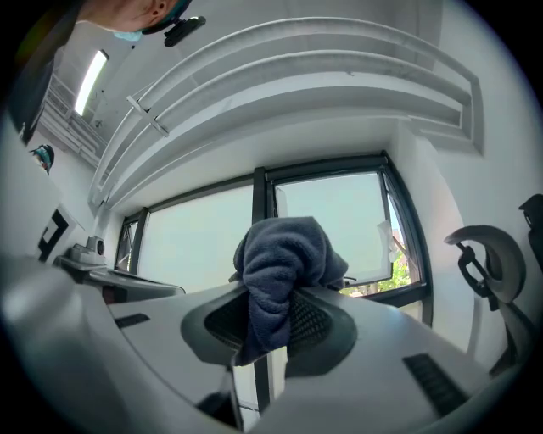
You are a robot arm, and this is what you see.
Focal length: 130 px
Question: Give me the depth of the cloth at column 284, row 262.
Answer: Roughly 0.080 m from the viewpoint.

Question: The cloth at column 284, row 262 from the surface at column 223, row 298, distance?
Answer: Just about 0.044 m.

Question: Can you tell if the surface at column 279, row 189 is more than 0.58 m away from the camera?
Answer: yes

Question: Tell me how far it is between the surface at column 249, row 195 and the surface at column 279, row 189.
Answer: About 0.248 m apart.

Question: Which has the lower depth value, the surface at column 193, row 286 or the surface at column 217, row 301?
Answer: The surface at column 217, row 301 is nearer.

Question: What's the camera's distance to the surface at column 317, row 242?
Answer: 0.088 m or so.

Question: Which is farther out, the surface at column 249, row 195 or the surface at column 344, row 230?
Answer: The surface at column 249, row 195 is further.

Question: Tell me the distance from the camera to the surface at column 223, row 298.
Answer: Somewhere near 0.065 m.

